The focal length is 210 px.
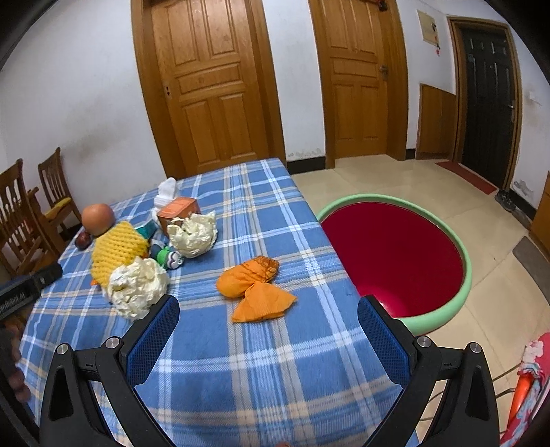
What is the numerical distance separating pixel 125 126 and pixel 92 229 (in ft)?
4.602

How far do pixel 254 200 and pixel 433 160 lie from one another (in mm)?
2620

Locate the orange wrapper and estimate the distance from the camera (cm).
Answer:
(256, 287), 18.1 cm

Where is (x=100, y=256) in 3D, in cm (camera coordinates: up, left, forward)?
(-2.5, 20.3, 19.3)

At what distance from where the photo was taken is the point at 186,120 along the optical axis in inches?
58.63

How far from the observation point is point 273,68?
1.184 m

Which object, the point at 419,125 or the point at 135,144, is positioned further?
the point at 419,125

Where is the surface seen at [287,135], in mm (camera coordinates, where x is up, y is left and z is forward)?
(779, -131, 1537)

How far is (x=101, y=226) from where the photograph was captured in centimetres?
32.6

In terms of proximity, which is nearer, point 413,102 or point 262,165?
point 262,165

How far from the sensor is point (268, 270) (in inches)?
7.72

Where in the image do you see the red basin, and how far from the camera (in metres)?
[395,254], 0.358 metres

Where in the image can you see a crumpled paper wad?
(137, 289)

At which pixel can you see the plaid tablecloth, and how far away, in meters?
(248,371), 0.138 meters

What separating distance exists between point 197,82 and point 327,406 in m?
1.915

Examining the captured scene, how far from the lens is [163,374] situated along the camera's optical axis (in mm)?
135

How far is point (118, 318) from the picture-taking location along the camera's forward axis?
0.183 m

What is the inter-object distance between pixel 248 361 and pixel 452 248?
0.306 meters

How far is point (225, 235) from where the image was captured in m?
0.274

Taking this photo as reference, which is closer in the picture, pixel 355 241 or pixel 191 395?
pixel 191 395

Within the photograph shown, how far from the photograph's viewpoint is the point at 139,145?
1.309 m
